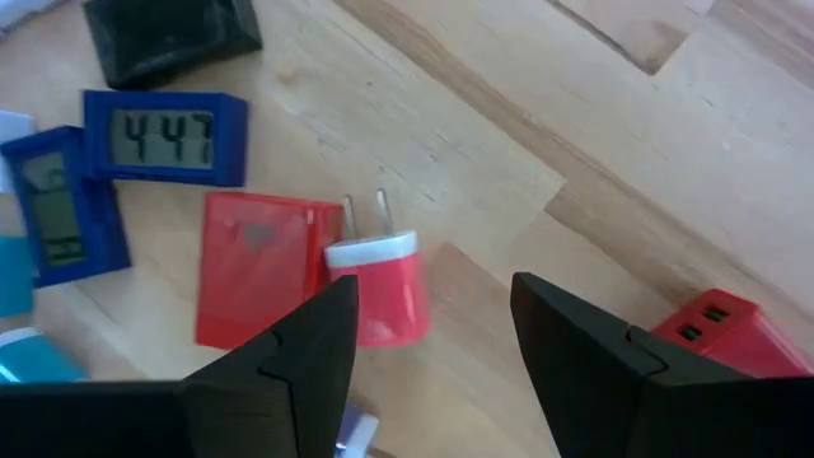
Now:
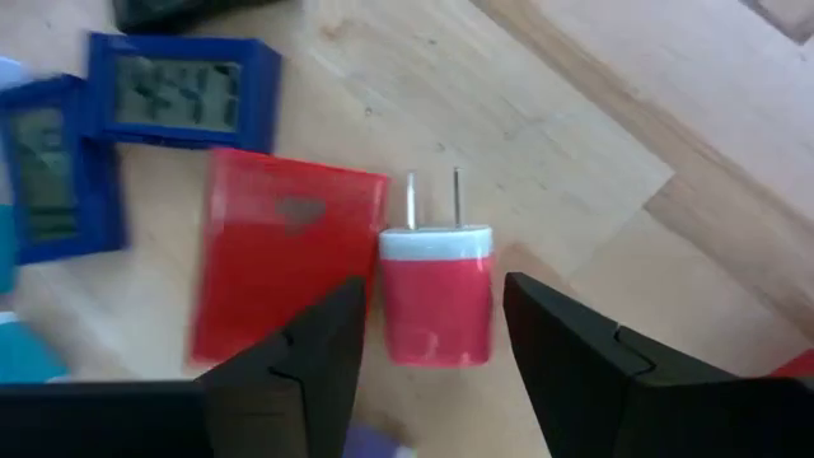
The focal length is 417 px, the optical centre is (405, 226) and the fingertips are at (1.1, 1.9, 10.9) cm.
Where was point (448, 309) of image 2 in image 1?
[385, 297]
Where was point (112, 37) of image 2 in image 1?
[103, 93]
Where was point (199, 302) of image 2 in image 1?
[196, 311]
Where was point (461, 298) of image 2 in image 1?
[394, 288]
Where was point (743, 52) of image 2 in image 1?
[612, 84]
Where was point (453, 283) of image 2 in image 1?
[387, 277]
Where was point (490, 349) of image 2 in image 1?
[426, 328]
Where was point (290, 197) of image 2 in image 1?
[258, 225]
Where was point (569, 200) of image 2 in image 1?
[485, 206]
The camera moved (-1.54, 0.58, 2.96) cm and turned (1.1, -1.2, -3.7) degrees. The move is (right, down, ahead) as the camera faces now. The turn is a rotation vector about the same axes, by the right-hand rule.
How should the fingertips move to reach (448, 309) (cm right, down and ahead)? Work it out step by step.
Same point in image 1: (385, 297)
Lens distortion: small
Corrected for the turn = (385, 297) rotated by (-1.1, 1.2, 3.7) degrees = (389, 304)
Parallax in x = 389 - 448 = -59 px
Pixels from centre = 389 - 405 = -16 px
Depth = (focal length × move right - pixels from centre × move ahead) / parallax = (417 × (-1.54) - (-16) × 2.96) / (-59) = (-642.18 - (-47.36)) / (-59) = -594.82 / (-59) = 10.1 cm
Right of the camera = (x - centre x) × depth / focal length = (448 - 405) × 10.1 / 417 = 1.0 cm
Down from the camera = (y - centre y) × depth / focal length = (309 - 226) × 10.1 / 417 = 2.0 cm
From the fingertips = (right, down, depth) - fingertips = (1.0, 2.0, 10.1) - (1.1, 1.9, 10.9) = (-0.1, 0.1, -0.8) cm
Is that point where the fingertips would close? yes
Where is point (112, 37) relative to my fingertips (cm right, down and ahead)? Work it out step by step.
Same point in image 1: (103, 93)
Lens distortion: small
Corrected for the turn = (103, 93) rotated by (-1.1, 1.2, 3.7) degrees = (127, 85)
Parallax in y = 85 - 37 = 48 px
Pixels from centre = 85 - 226 = -141 px
Depth = (focal length × move down - pixels from centre × move ahead) / parallax = (417 × 0.58 - (-141) × 2.96) / 48 = (241.86 - (-417.36)) / 48 = 659.22 / 48 = 13.7 cm
Right of the camera ≈ -9.8 cm
Down from the camera ≈ -6.3 cm
From the fingertips = (right, down, depth) - fingertips = (-9.8, -6.3, 13.7) - (1.1, 1.9, 10.9) = (-10.9, -8.2, 2.8) cm
Is that point where the fingertips would close? no
